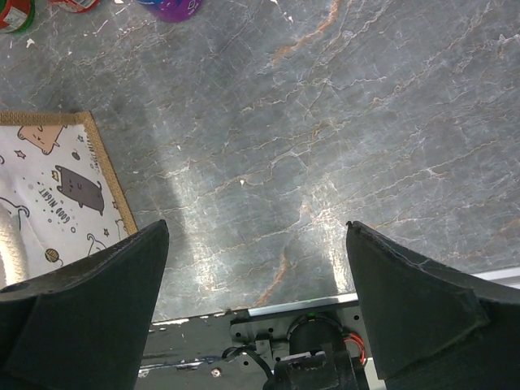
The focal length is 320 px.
Operator: Fingertips to the purple can at column 172, row 11: how far? (in millimetres)
Robot: 249 millimeters
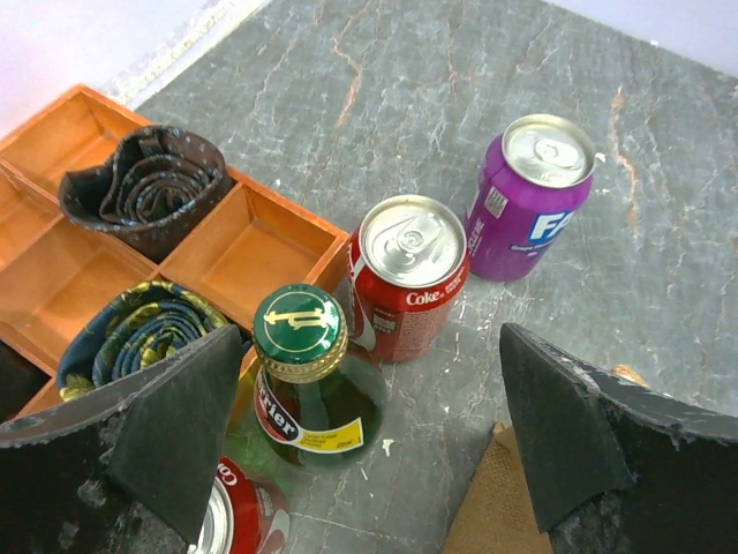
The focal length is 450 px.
Operator: Fingertips to the red Coke can at column 408, row 260: how far? (in millimetres)
Robot: 80 millimeters
